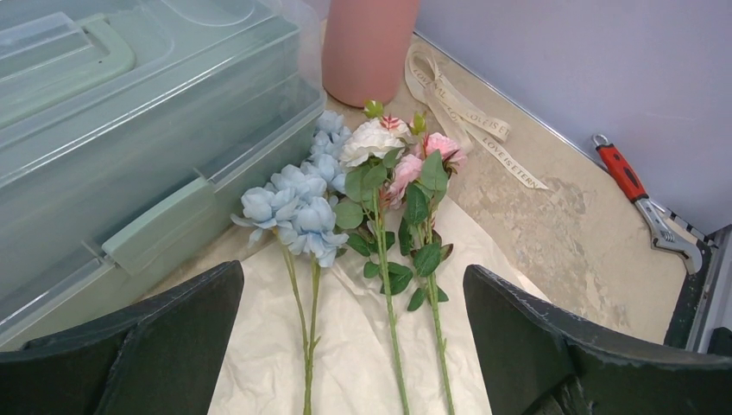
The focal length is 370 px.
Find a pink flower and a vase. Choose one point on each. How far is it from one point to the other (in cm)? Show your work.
Pink flower: at (407, 170), depth ≈ 44.9 cm
Vase: at (369, 28), depth ≈ 45.6 cm
Offset in the image plane ≈ 18.2 cm
Depth offset = 45.6 - 44.9 = 0.7 cm
Distance = √(offset in the image plane² + depth offset²) = √(18.2² + 0.7²) = 18.2 cm
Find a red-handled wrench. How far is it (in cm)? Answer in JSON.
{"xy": [666, 241], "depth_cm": 54.6}
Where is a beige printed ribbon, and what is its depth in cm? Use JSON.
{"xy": [463, 121], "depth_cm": 59.5}
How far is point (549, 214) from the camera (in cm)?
53.9
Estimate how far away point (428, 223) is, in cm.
45.6
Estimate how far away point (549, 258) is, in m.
0.502
